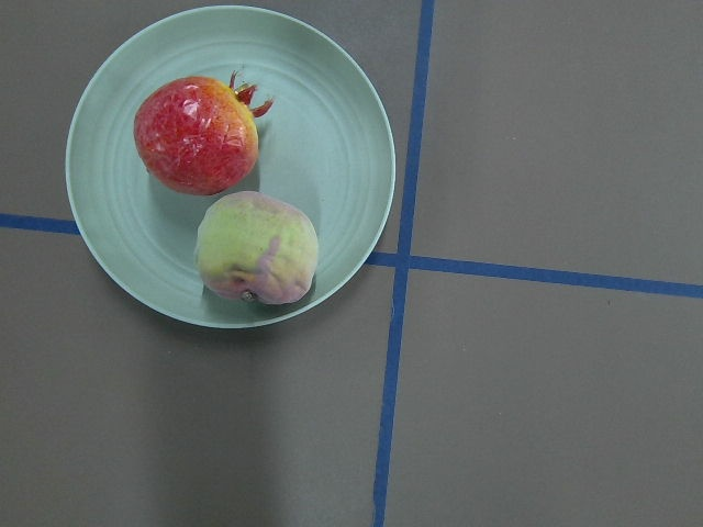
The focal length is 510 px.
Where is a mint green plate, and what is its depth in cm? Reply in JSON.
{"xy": [327, 158], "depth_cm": 37.9}
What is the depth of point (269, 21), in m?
0.37
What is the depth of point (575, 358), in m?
0.39
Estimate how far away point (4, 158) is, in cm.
37.2
